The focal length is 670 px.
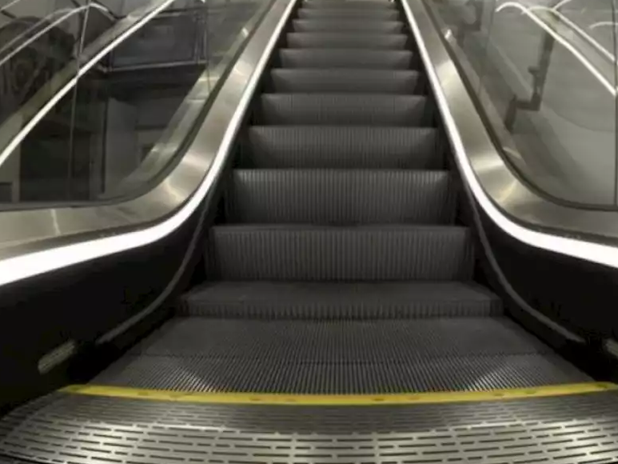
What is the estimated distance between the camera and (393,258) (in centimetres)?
330

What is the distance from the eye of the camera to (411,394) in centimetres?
198

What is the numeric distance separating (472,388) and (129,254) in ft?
4.33

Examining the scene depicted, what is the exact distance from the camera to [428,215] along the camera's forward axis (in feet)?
12.2

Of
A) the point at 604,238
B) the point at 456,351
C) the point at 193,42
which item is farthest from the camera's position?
the point at 193,42

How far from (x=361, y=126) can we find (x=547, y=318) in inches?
80.3

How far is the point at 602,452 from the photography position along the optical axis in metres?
1.56

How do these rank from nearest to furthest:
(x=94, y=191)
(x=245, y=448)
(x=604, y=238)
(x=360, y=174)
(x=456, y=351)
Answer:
(x=245, y=448)
(x=604, y=238)
(x=456, y=351)
(x=94, y=191)
(x=360, y=174)

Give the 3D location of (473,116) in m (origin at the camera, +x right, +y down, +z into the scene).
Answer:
(0.96, -0.68, 3.86)

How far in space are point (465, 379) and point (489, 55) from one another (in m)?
3.22

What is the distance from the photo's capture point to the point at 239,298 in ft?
9.50

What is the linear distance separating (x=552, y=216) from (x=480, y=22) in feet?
10.8

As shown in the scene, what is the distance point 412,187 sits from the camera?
3719mm

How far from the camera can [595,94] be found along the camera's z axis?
326cm

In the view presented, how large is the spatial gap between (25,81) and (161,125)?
715 millimetres

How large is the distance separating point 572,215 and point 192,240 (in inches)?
67.8

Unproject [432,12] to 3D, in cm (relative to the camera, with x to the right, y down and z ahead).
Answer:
(116, -205, 622)

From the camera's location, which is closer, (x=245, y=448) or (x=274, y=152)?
(x=245, y=448)

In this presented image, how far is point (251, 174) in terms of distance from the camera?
3790 mm

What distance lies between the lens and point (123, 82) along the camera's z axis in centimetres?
365

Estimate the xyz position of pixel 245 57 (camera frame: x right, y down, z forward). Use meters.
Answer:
(-0.46, -1.28, 4.95)

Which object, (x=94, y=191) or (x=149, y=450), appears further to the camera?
(x=94, y=191)

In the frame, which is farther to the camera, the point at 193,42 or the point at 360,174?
the point at 193,42
